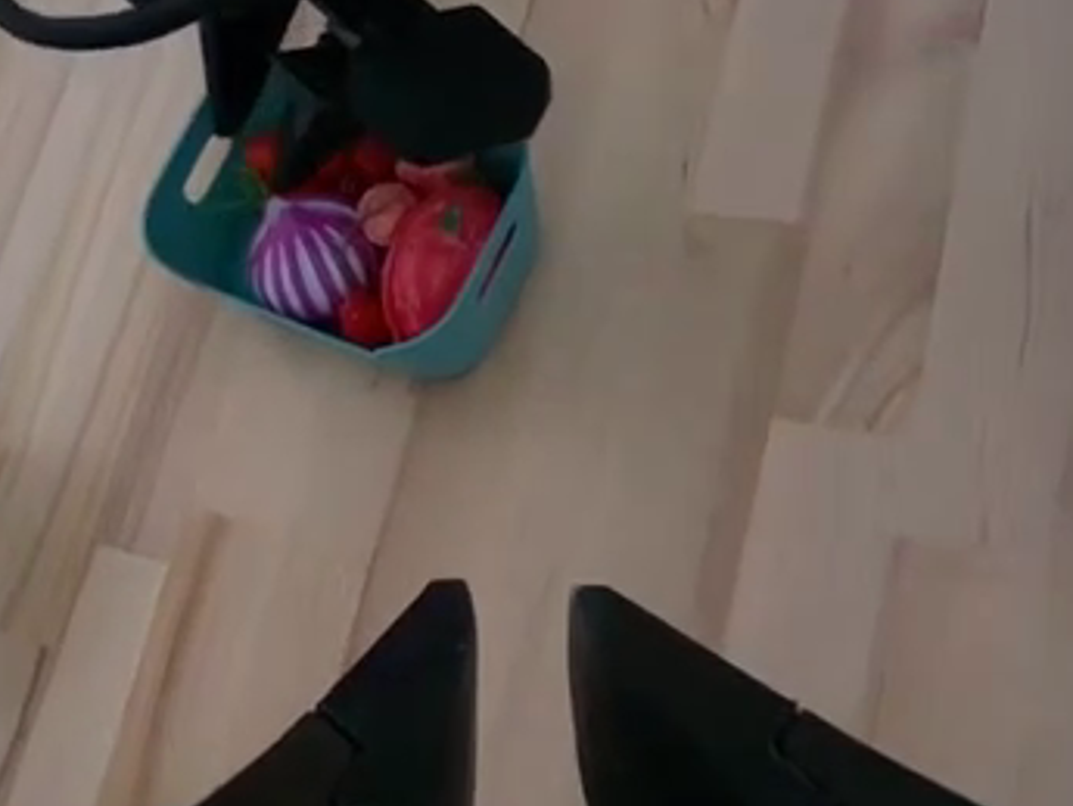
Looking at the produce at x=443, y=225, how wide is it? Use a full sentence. The width of the produce at x=443, y=225 is 0.033m.
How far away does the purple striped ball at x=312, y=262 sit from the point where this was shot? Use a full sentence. Measured from the camera, the purple striped ball at x=312, y=262 is 0.407m away.
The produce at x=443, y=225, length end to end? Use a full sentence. The physical length of the produce at x=443, y=225 comes to roughly 0.063m.
